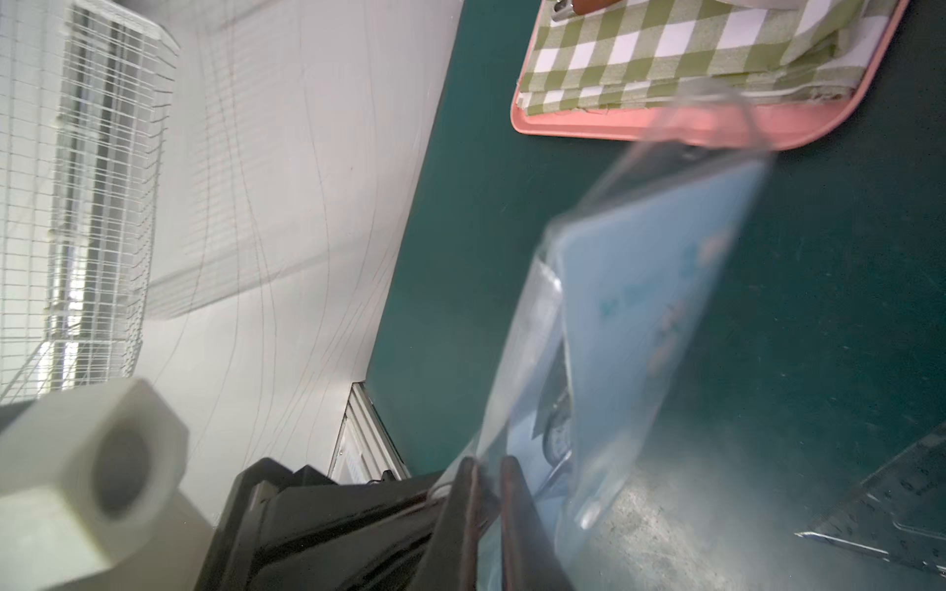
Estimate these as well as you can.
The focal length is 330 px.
In the end effector frame, what up/down move lines me up with the pink tray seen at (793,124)?
Up by 8.1 cm.
how far away is the pink tray from the camera in this shot
21.6 cm.
by how far is the ruler above or below the gripper axis in the wrist cam image
Down by 9.9 cm.
Checking alignment with the pink tray: does the arm go left or right?
Right.
Can you see if the ruler is left of the fingertips? Return a boolean.
False
How far must the jaws travel forward to reach the level of the ruler?
4.4 cm.
